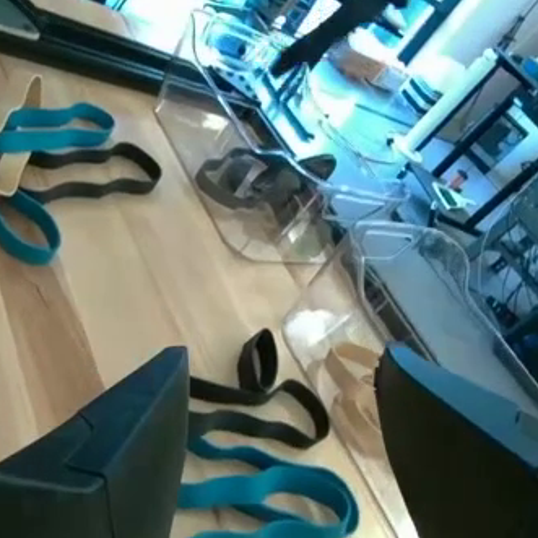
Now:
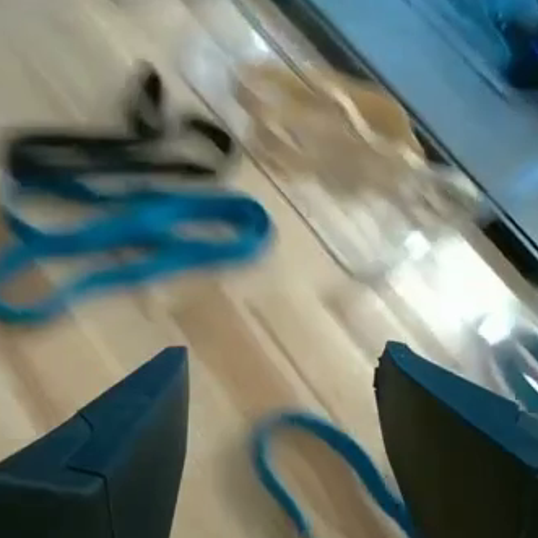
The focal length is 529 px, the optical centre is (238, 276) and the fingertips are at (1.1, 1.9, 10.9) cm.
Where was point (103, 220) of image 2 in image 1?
[217, 480]
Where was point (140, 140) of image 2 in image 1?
[251, 396]
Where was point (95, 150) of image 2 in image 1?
[216, 404]
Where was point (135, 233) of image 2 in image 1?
[241, 499]
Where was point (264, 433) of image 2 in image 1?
out of view
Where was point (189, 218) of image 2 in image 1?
[282, 492]
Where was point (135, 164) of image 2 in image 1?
[246, 424]
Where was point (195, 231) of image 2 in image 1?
[285, 504]
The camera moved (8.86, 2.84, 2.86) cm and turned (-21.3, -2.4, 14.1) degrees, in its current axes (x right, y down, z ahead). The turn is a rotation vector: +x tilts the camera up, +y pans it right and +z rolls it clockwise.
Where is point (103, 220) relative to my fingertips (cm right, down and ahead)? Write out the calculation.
Same point in image 1: (217, 480)
Lens distortion: small
Without the rotation = (217, 480) rotated by (21.3, 2.4, -14.1) degrees = (264, 272)
Disparity in x = 264 - 103 = 161 px
Pixels from centre = 264 - 238 = 26 px
Depth = (focal length * move right - pixels from centre * move ahead) / disparity = (529 * 8.86 - 26 * 2.86) / 161 = (4686.94 - 74.36) / 161 = 4612.58 / 161 = 28.6 cm
Right of the camera = (x - centre x) * depth / focal length = (103 - 238) * 28.6 / 529 = -7.3 cm
Down from the camera = (y - centre y) * depth / focal length = (220 - 276) * 28.6 / 529 = -3.0 cm
Offset = (right, down, depth) - fingertips = (-7.3, -3.0, 28.6) - (1.1, 1.9, 10.9) = (-8.4, -4.9, 17.7) cm
Between the fingers? no
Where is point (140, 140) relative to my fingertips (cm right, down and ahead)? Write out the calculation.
Same point in image 1: (251, 396)
Lens distortion: small
Without the rotation = (251, 396) rotated by (21.3, 2.4, -14.1) degrees = (277, 189)
Disparity in x = 277 - 140 = 137 px
Pixels from centre = 277 - 238 = 39 px
Depth = (focal length * move right - pixels from centre * move ahead) / disparity = (529 * 8.86 - 39 * 2.86) / 137 = (4686.94 - 111.54) / 137 = 4575.4 / 137 = 33.4 cm
Right of the camera = (x - centre x) * depth / focal length = (140 - 238) * 33.4 / 529 = -6.2 cm
Down from the camera = (y - centre y) * depth / focal length = (140 - 276) * 33.4 / 529 = -8.6 cm
Offset = (right, down, depth) - fingertips = (-6.2, -8.6, 33.4) - (1.1, 1.9, 10.9) = (-7.3, -10.5, 22.5) cm
Between the fingers? no
